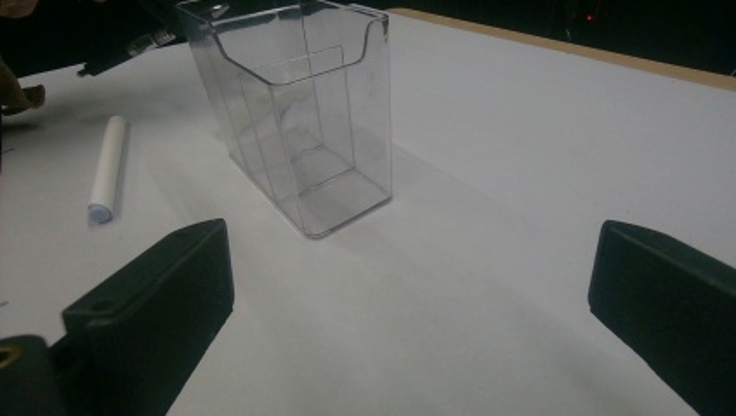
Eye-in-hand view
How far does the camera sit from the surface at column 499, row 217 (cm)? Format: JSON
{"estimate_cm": 20.8}

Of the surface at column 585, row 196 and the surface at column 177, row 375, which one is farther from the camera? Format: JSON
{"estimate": "surface at column 585, row 196"}

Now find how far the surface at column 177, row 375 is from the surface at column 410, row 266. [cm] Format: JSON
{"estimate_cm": 13.0}

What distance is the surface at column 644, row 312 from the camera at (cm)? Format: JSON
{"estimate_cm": 7.6}

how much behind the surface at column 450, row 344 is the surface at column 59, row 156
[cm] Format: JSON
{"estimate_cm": 14.0}

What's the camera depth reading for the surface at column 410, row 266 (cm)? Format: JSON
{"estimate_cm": 18.3}

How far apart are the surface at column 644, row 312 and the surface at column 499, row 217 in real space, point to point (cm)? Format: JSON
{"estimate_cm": 13.4}

